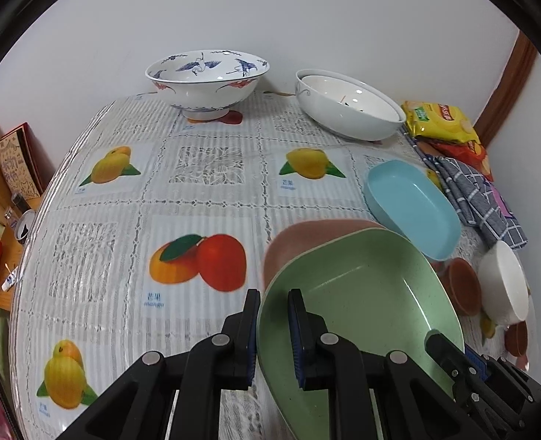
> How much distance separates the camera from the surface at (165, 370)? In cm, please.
approx. 6.1 cm
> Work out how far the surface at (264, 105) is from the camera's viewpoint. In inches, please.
approx. 14.2 in
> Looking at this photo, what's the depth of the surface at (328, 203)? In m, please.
approx. 0.241 m
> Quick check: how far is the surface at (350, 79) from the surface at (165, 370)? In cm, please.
approx. 50.3 cm
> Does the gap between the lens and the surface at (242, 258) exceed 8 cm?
yes
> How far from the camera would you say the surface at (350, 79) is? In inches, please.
approx. 14.8 in
